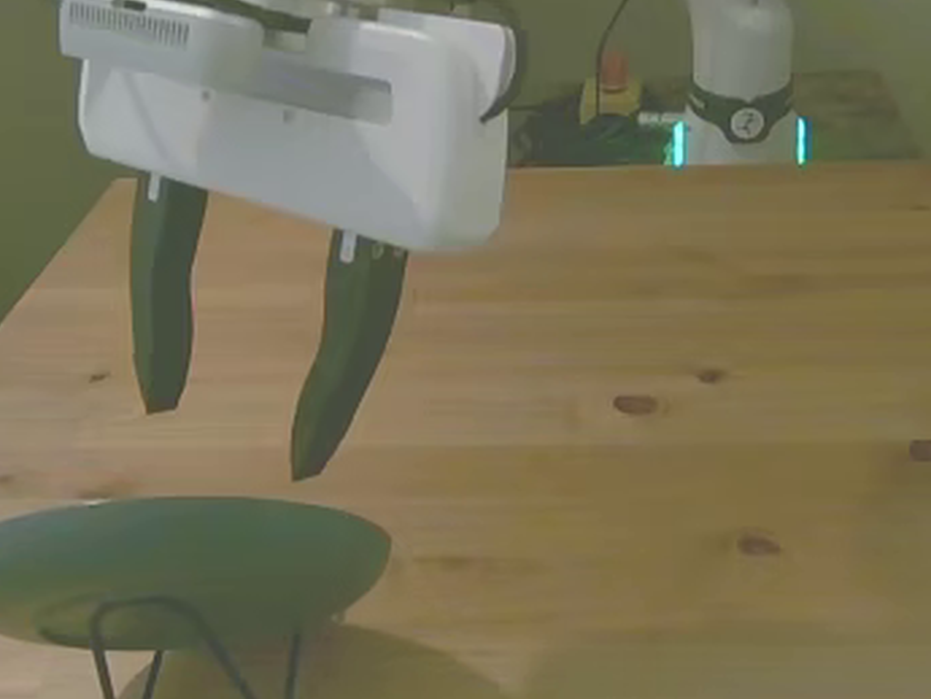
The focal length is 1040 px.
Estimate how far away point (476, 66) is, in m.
0.350
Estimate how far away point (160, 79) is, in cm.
41.2
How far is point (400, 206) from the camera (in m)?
0.350
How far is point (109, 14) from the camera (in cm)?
42.2
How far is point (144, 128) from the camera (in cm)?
41.7
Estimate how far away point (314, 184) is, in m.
0.370
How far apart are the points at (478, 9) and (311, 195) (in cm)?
8.9
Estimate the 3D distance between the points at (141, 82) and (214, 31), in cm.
4.6
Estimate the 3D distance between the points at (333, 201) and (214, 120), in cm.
6.9
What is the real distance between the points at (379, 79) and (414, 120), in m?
0.023
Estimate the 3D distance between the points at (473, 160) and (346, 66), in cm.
5.8
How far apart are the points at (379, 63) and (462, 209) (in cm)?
5.7
